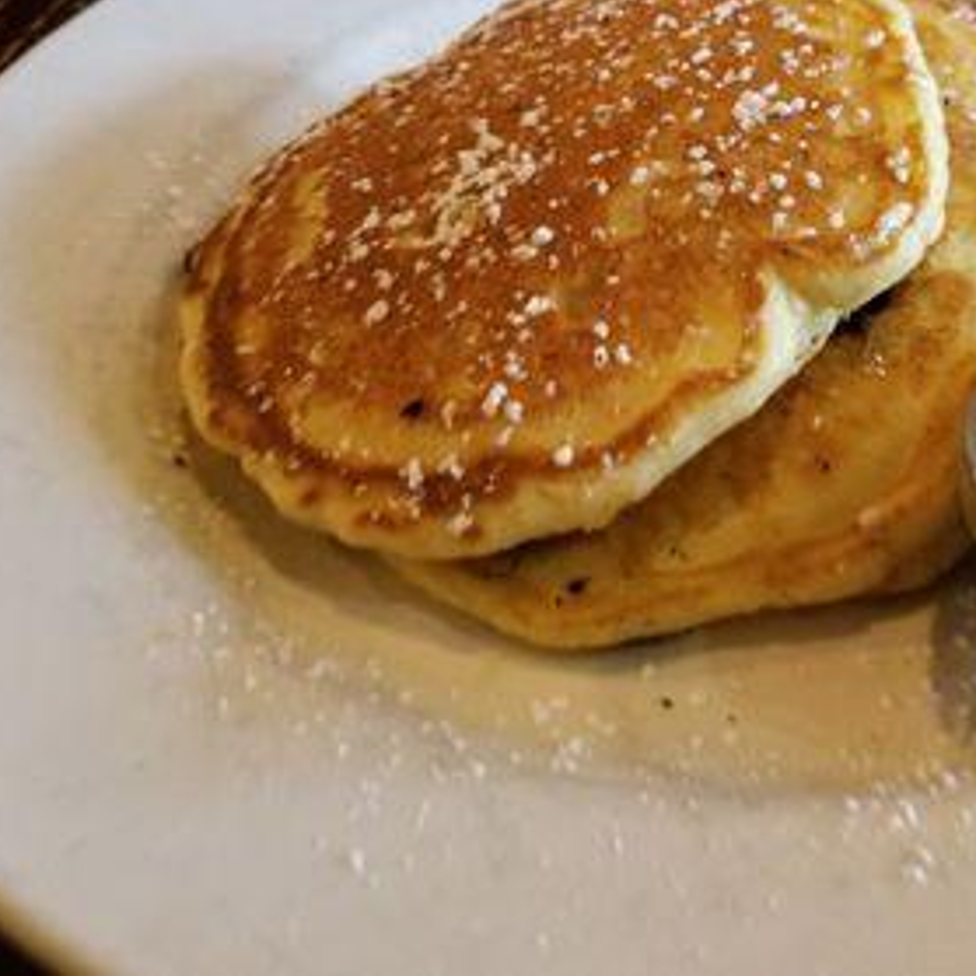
Input: Estimate, in the real 3D scene, the distance from the golden brown pancake near (561, 253) to the stack of pancakes near (729, 267).
Output: Approximately 2.3 centimeters
Input: Depth estimate for the stack of pancakes near (729, 267), please.
Output: Approximately 33.5 centimeters
Input: Checking: how far is the point at (159, 613) from the point at (750, 29)?
Output: Approximately 11.7 centimeters
Input: I'd like the distance from the camera to the golden brown pancake near (561, 253).
Output: Approximately 34.0 centimeters
Input: How far does the point at (571, 718) lie from the point of view of this shot?
Output: Approximately 31.9 centimeters
